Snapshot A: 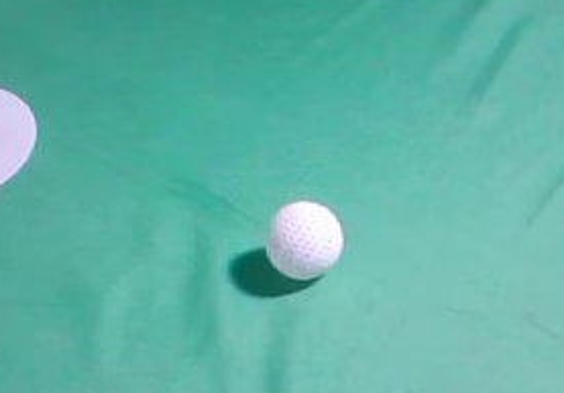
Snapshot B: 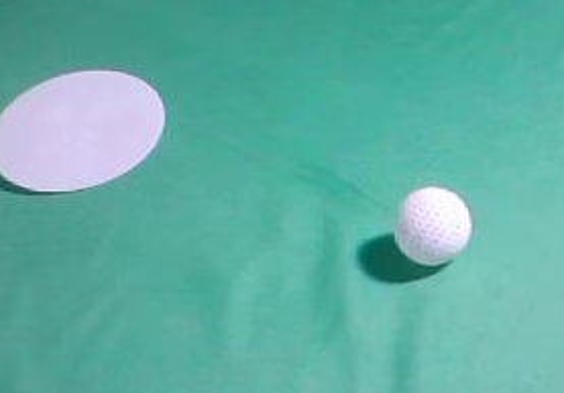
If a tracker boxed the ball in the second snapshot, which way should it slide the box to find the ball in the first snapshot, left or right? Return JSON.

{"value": "left"}

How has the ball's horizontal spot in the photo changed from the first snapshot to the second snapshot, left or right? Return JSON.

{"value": "right"}

